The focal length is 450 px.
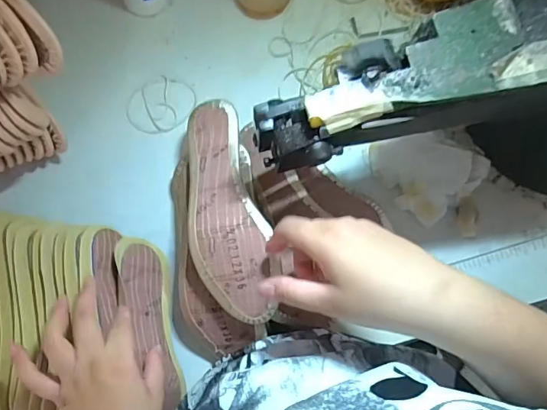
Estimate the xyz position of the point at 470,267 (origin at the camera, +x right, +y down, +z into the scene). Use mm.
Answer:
(206, 71, 505)

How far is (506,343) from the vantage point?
0.975 feet

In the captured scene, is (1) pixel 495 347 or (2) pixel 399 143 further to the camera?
(2) pixel 399 143

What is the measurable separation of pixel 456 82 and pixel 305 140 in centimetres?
10.8

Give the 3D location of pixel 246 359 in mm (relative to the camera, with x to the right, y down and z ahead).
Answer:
(-26, 143, 397)

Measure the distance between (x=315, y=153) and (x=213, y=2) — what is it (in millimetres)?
306

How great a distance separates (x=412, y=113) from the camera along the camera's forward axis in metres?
0.35

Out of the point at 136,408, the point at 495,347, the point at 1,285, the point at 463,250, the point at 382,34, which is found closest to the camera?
the point at 495,347

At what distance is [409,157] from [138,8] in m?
0.35

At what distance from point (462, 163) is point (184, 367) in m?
0.36

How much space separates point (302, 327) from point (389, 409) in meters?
0.21

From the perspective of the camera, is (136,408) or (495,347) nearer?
(495,347)

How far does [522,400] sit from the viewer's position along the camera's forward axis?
32.5cm

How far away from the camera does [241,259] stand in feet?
1.34

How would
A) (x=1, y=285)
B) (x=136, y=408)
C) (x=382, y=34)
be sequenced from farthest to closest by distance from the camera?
(x=382, y=34), (x=1, y=285), (x=136, y=408)

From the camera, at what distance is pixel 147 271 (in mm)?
461

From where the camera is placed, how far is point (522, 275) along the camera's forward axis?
51.0 centimetres

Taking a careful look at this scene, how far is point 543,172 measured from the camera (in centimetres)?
50.7

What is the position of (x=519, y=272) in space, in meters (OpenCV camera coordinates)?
(0.258, 0.076, 0.511)

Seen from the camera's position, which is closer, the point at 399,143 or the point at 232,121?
the point at 232,121

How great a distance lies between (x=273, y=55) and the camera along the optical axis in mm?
549

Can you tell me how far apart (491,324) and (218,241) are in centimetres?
22.4

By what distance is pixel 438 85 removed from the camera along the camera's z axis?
34.6cm
